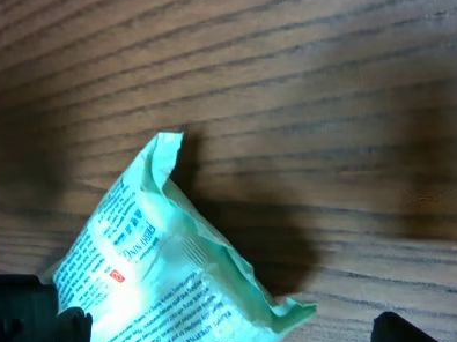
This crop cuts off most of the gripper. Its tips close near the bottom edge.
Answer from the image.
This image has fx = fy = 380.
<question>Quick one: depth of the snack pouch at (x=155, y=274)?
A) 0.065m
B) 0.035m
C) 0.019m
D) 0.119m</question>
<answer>D)</answer>
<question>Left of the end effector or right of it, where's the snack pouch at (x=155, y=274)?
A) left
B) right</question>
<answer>A)</answer>
